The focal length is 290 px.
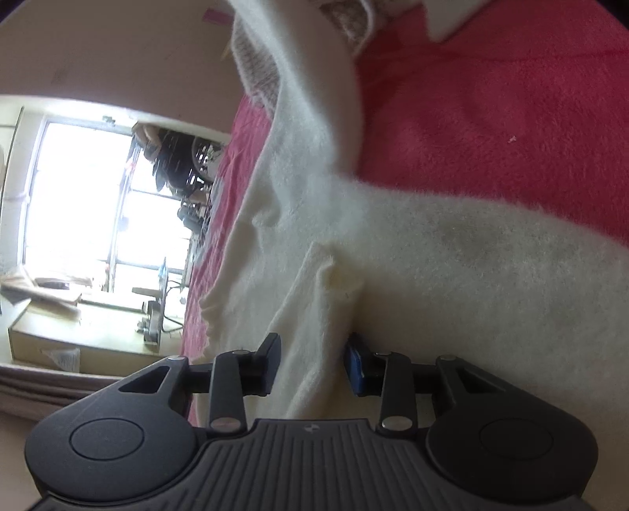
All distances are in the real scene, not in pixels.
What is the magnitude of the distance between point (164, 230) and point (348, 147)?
3175mm

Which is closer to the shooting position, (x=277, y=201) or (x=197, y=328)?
(x=277, y=201)

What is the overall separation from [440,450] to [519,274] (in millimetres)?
81

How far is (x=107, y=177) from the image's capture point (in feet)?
7.97

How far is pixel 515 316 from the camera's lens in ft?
0.31

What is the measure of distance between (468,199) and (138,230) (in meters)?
3.31

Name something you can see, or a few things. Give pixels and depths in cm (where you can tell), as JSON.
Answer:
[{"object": "desk", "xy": [87, 330], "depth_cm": 170.9}, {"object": "bright window", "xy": [91, 189]}]

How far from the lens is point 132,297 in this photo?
7.964ft

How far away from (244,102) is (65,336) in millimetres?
2042

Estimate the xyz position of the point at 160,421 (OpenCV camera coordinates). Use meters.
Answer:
(-0.035, 0.035, 0.055)

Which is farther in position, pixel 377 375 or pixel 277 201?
pixel 277 201

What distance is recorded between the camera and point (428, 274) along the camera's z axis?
134mm

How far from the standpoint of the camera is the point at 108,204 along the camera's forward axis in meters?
2.52

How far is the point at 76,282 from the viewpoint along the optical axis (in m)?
2.12

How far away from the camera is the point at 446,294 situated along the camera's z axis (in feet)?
0.41

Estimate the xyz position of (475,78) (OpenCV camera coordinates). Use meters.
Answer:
(0.094, -0.111, 0.123)

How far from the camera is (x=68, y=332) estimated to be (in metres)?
1.57

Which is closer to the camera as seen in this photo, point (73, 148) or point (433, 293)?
point (433, 293)
